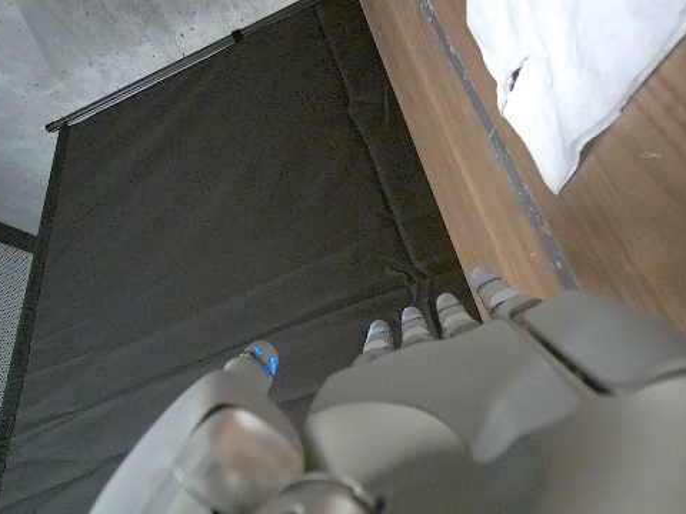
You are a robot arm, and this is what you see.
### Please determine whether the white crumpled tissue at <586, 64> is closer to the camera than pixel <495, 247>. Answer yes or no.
yes

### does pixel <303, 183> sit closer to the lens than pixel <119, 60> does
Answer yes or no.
yes

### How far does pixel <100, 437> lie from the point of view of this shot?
about 537 millimeters

